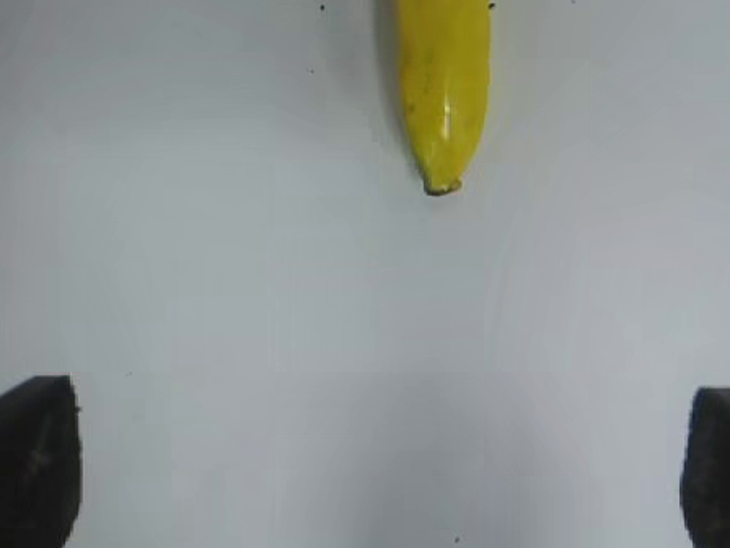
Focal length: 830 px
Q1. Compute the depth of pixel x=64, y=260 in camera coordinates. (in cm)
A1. About 33.6 centimetres.

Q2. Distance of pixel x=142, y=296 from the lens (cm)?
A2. About 33.6 centimetres.

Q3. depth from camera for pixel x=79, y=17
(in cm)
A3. About 31.8 centimetres.

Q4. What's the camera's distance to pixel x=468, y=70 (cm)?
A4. About 28.7 centimetres.

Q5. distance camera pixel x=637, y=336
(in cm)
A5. About 32.4 centimetres.

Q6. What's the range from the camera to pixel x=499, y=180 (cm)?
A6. About 31.6 centimetres.

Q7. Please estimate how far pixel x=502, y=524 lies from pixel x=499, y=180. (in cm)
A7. About 13.9 centimetres.

